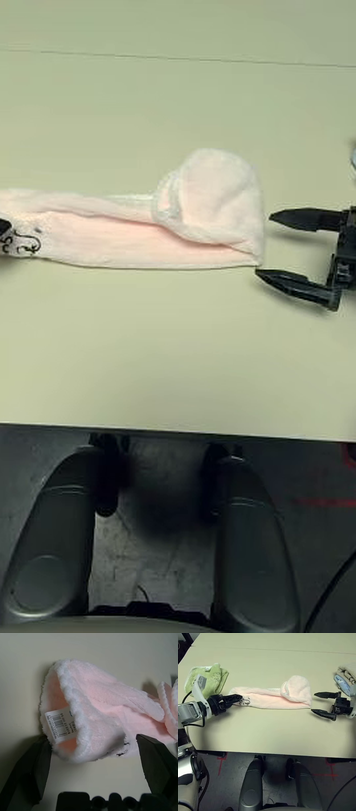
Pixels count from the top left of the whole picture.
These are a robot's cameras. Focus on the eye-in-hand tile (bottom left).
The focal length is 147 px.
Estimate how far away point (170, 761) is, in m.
0.081
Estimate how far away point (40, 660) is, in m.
0.139
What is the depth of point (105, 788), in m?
0.180
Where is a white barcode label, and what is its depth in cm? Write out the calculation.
Position in the image: (60, 724)
Edges: (56, 710), (67, 740)
Size in the image = sqrt((67 - 56)**2 + (740 - 710)**2) = 32 px
Real size ~ 2.5 cm
Depth = focal length * real size / size in the image = 147 * 2.5 / 32 = 11.5 cm
